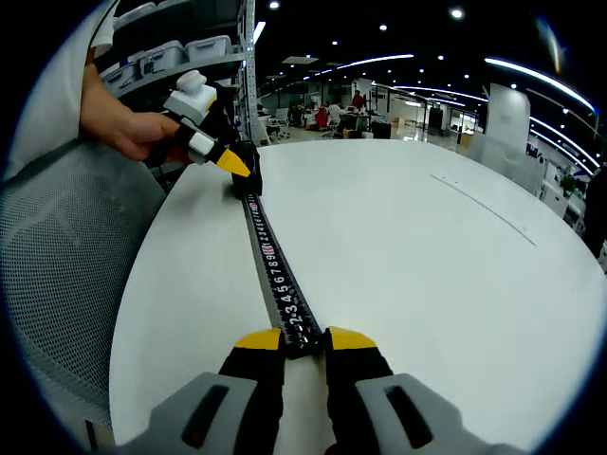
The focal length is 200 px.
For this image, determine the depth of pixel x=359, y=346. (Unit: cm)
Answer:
8.3 cm
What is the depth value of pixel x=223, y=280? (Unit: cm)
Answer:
16.8 cm
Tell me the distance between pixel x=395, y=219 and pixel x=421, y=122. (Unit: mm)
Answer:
6800 mm
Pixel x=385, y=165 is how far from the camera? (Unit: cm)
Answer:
43.7 cm
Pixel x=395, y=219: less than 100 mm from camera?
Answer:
No
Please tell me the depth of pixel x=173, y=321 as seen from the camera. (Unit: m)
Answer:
0.127 m
